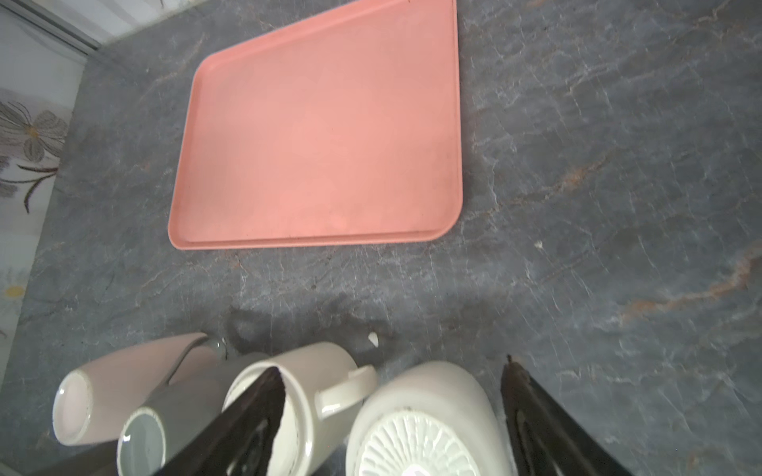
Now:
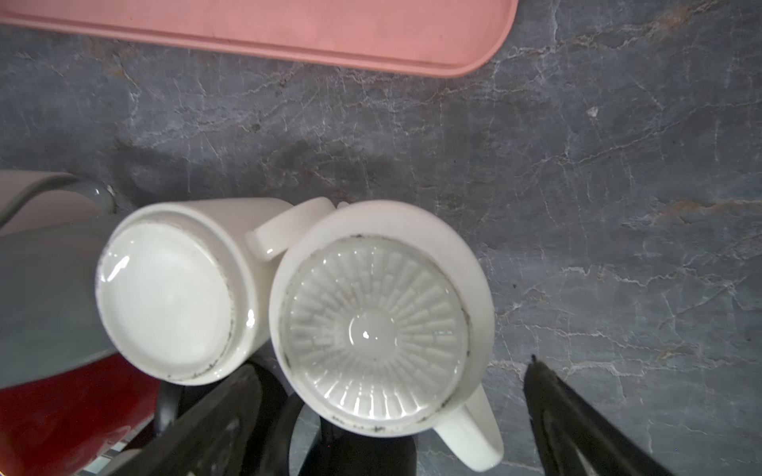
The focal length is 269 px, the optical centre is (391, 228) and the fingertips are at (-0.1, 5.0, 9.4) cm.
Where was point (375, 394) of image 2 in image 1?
out of view
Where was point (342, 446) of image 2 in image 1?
out of view
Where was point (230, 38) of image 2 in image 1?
[299, 236]
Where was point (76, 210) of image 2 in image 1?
[205, 359]
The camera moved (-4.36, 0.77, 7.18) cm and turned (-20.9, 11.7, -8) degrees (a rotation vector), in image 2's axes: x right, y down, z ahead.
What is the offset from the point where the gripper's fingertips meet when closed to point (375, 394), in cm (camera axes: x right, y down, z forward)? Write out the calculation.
Same point in image 1: out of view, so can't triangulate
Depth by eye ≈ 9.2 cm
Right of the camera ≈ -0.6 cm
Down from the camera ≈ 5.3 cm
From the fingertips = (right, down, depth) - fingertips = (-0.6, 5.3, 9.2) - (-0.1, 5.0, 9.4) = (-0.5, 0.3, -0.2) cm
Between the fingers? yes
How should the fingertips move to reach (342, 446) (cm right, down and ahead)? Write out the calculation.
Same point in image 1: out of view, so can't triangulate
Depth by eye ≈ 17.1 cm
Right of the camera ≈ -3.1 cm
Down from the camera ≈ 13.0 cm
From the fingertips = (right, down, depth) - fingertips = (-3.1, 13.0, 17.1) - (-0.1, 5.0, 9.4) = (-3.0, 8.0, 7.7) cm
Between the fingers? no
